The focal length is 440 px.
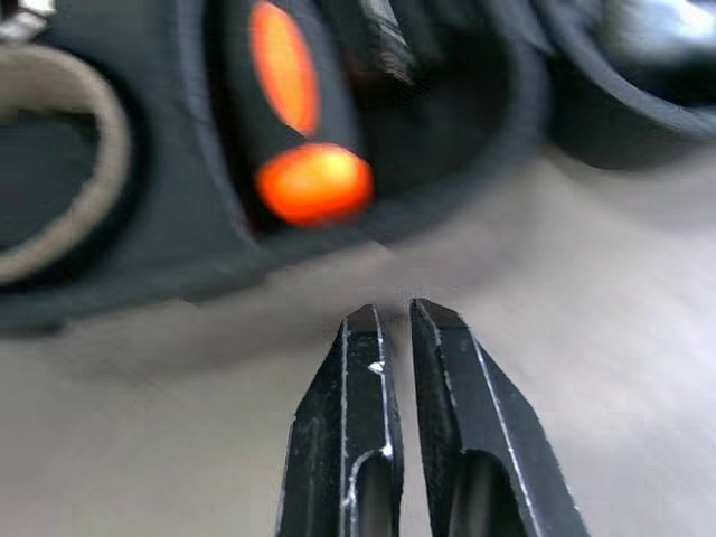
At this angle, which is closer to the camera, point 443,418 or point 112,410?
point 443,418

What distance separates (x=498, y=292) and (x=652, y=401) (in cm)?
3.7

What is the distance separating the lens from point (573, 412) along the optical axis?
8.9cm

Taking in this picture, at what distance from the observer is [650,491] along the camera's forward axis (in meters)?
0.084

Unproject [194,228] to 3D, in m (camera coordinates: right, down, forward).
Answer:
(-0.032, -0.008, 0.092)

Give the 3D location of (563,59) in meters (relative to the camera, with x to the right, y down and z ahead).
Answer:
(0.045, -0.044, 0.092)

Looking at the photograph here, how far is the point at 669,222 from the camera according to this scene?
0.326ft

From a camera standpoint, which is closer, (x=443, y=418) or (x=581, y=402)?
(x=443, y=418)

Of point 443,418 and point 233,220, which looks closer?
point 443,418

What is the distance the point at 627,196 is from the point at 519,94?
0.037 m

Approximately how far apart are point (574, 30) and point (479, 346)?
0.070 metres

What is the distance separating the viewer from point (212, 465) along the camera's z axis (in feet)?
0.295

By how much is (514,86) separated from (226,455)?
0.097 m

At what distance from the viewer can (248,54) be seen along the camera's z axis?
0.325 ft

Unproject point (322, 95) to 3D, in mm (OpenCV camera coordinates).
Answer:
(-6, -38, 98)

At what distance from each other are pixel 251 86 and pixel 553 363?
8.8 cm

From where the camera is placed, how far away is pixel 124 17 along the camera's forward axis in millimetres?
106

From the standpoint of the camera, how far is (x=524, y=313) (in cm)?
9.6

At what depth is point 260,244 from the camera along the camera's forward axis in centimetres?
9.0

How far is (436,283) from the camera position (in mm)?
101
